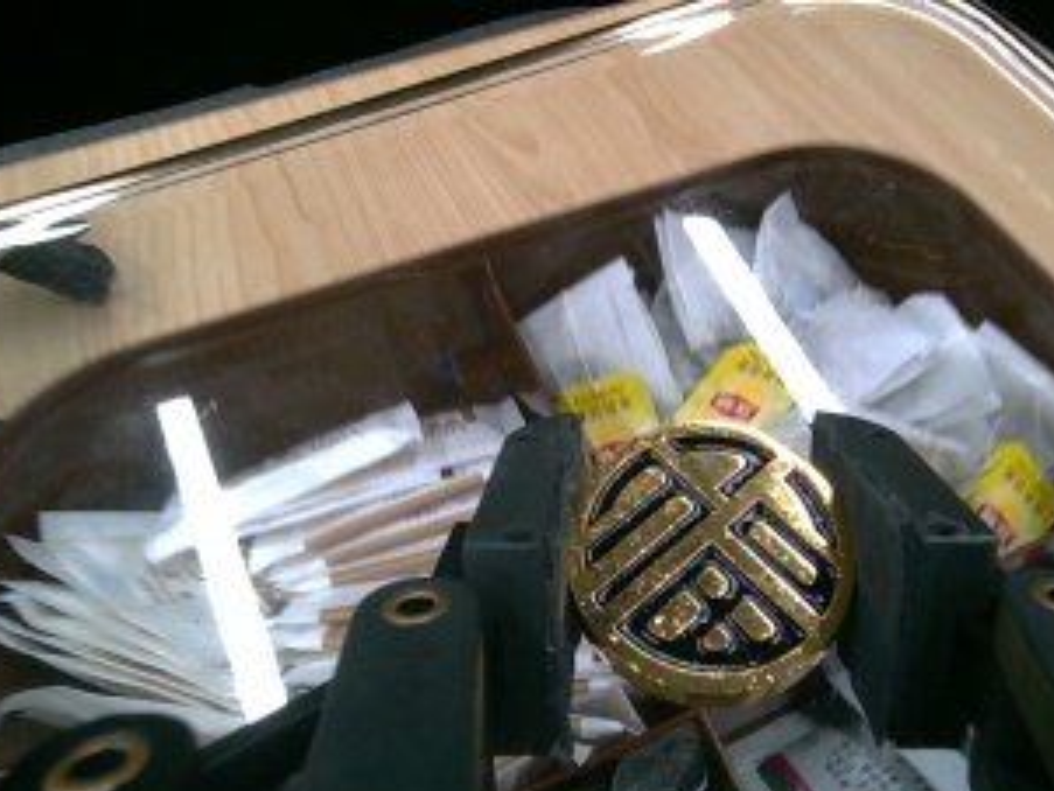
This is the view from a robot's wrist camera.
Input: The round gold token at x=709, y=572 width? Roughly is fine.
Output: Close to 3 centimetres.
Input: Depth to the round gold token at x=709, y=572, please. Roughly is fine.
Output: It's 9 centimetres away.
